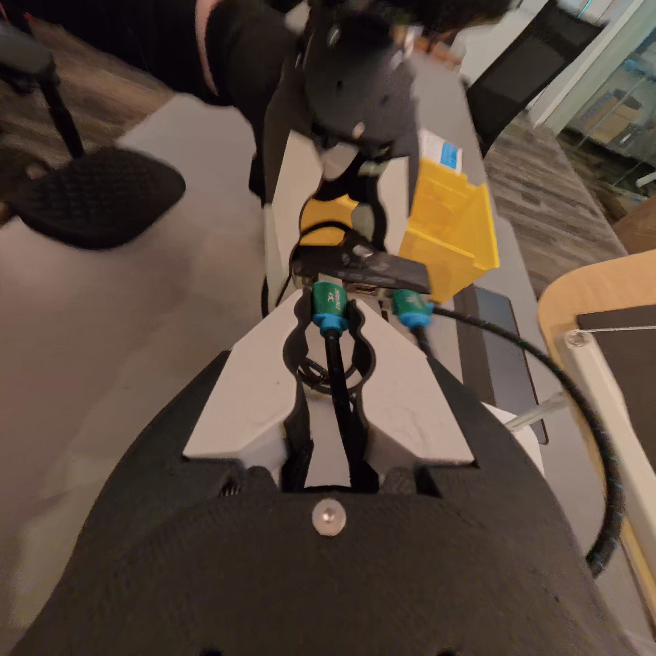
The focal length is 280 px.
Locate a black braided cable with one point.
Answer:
[570,388]

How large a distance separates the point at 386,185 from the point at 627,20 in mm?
5502

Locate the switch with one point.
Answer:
[372, 270]

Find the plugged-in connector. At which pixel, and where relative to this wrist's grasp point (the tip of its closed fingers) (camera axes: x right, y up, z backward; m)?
(408, 305), offset (0.046, -0.002, -0.006)

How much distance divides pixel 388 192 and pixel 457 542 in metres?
0.20

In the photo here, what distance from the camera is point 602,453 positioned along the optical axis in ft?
0.46

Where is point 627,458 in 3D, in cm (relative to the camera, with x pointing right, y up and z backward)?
(16.4, -7.1, -15.0)

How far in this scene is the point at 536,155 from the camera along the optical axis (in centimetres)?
320.1

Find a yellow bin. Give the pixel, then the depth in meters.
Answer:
[454, 227], 0.500 meters

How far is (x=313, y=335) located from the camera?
0.35 meters

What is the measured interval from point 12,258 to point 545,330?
0.52 m

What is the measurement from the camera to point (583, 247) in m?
2.31

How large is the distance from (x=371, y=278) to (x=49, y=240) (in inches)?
14.81

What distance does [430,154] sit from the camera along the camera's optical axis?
2.489 ft

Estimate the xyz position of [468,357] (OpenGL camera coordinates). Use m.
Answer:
(0.203, -0.043, -0.398)

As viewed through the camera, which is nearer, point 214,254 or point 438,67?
point 214,254

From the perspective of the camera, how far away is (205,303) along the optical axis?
32.7cm

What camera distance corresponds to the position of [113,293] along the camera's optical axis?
30.2cm

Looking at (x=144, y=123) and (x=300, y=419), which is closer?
(x=300, y=419)

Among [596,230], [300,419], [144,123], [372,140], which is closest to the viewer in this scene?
[300,419]

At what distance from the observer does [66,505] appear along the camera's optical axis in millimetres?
209
